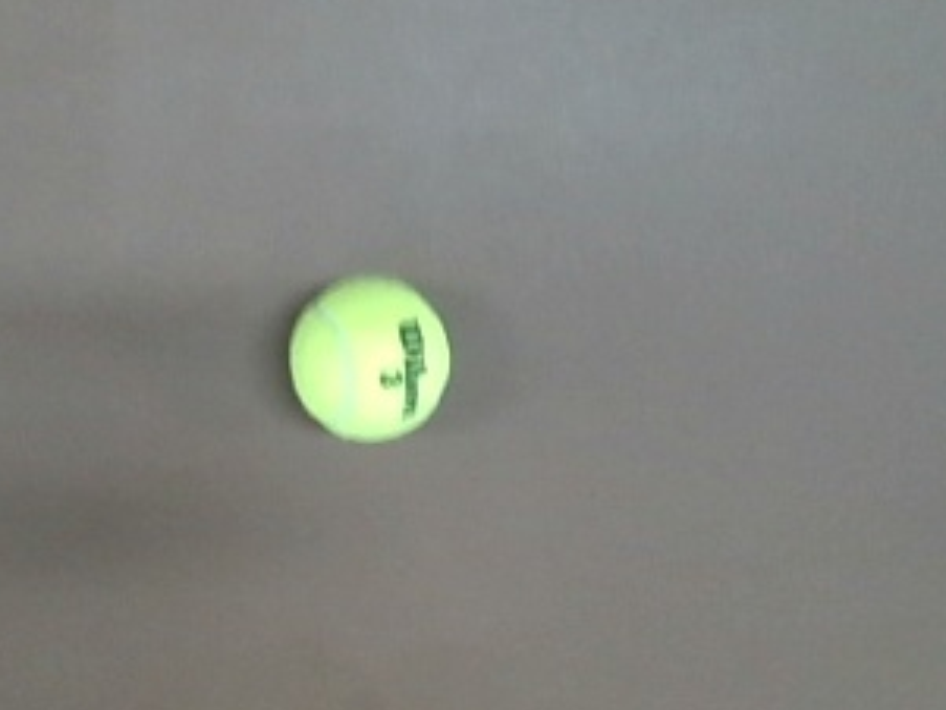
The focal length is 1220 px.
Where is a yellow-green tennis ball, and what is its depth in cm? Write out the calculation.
Location: (366, 356)
Opposite edges: (369, 278), (369, 441)
Size in the image = 441 - 278 = 163 px
Physical size ~ 6.8 cm
Depth = focal length * physical size / size in the image = 1220 * 6.8 / 163 = 50.9 cm
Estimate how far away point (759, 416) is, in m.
0.559
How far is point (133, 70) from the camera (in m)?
0.527
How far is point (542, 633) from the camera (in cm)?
57.8
